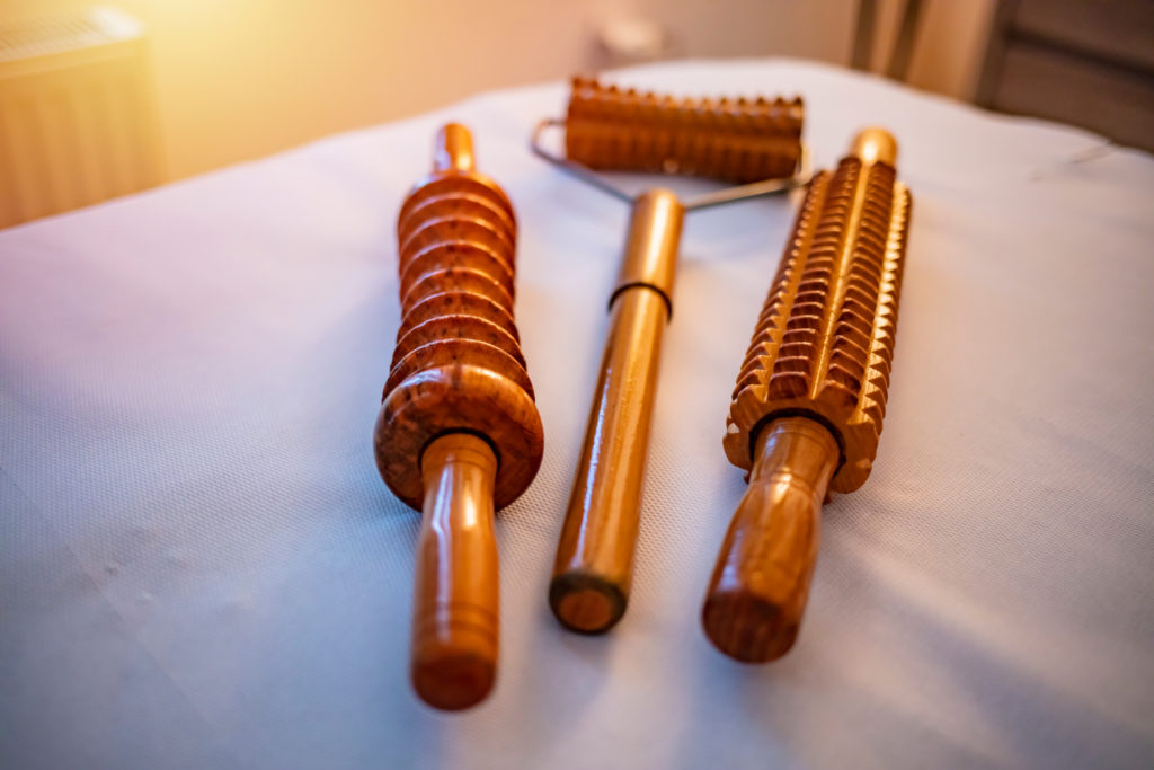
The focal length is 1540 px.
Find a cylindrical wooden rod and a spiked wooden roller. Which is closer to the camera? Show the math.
Cylindrical wooden rod: pixel (619, 428), depth ≈ 69.8 cm
Spiked wooden roller: pixel (458, 415), depth ≈ 63.4 cm
Comparison: 63.4 < 69.8
Closer to the camera: spiked wooden roller
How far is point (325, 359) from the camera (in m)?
0.806
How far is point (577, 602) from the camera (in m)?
0.619
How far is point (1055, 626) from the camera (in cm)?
65.2
